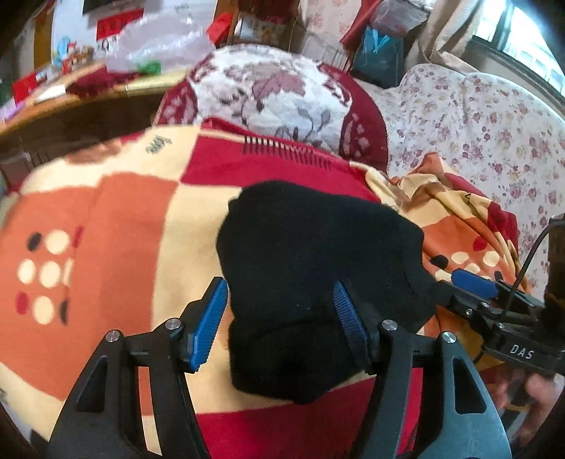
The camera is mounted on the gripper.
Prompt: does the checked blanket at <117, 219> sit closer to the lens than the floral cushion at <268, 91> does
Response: yes

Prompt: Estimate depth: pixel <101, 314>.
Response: ~0.125 meters

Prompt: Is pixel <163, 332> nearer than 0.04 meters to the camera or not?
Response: no

